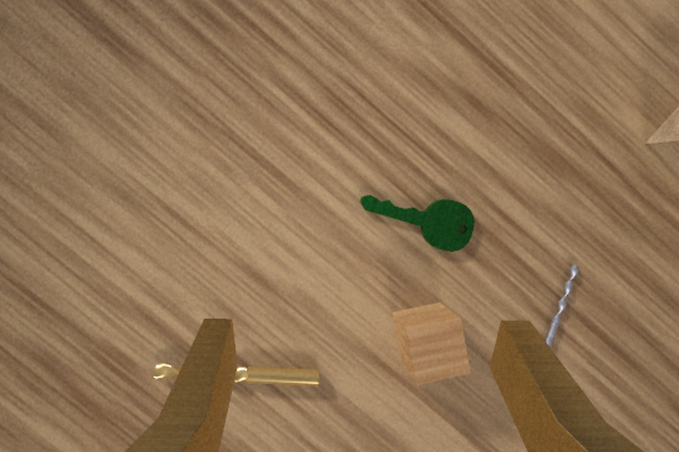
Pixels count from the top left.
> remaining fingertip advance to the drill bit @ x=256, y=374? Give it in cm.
5.1 centimetres
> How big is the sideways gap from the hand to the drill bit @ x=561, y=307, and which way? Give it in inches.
right: 3.9 inches
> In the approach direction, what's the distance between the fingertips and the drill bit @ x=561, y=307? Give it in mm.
76 millimetres
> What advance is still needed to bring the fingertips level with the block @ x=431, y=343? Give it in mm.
50 millimetres
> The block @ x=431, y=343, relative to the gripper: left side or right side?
right
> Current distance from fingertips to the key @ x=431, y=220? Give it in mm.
96 millimetres
